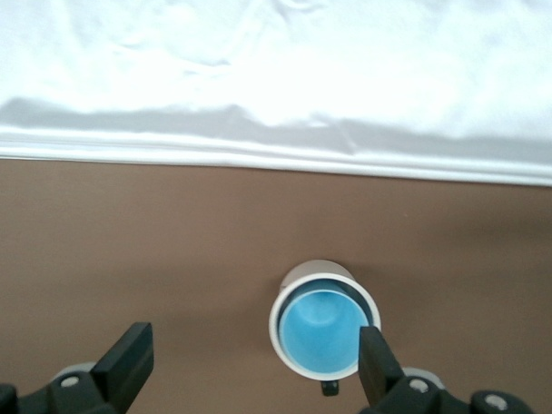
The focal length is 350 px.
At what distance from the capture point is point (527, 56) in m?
0.35

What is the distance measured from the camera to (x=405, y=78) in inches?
14.29

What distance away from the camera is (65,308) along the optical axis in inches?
15.85

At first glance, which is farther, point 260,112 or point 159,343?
point 159,343

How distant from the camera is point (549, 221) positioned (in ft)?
1.19

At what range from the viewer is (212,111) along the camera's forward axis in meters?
0.38

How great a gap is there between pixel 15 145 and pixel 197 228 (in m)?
0.22

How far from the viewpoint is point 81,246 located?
398 millimetres

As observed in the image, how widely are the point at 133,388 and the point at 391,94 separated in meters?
0.34

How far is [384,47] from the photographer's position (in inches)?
14.32

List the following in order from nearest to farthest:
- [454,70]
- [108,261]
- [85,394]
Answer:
[85,394], [454,70], [108,261]

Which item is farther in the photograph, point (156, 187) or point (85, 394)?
point (156, 187)

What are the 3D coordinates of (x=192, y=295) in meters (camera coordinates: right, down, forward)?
(-0.093, 0.099, 0.392)

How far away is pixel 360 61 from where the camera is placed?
0.37 m

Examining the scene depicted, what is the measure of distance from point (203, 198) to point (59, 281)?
0.640ft

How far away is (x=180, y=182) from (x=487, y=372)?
0.39m

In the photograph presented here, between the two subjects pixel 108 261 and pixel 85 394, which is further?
pixel 108 261

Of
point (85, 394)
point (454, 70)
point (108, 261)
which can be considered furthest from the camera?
point (108, 261)

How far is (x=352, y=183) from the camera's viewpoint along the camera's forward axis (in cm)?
37.4

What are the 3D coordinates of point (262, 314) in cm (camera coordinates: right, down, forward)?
(-1.5, 11.9, 38.7)

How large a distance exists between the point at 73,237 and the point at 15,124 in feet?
0.45

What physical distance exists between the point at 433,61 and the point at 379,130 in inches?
3.55

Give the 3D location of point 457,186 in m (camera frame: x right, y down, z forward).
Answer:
(0.190, -0.021, 0.366)
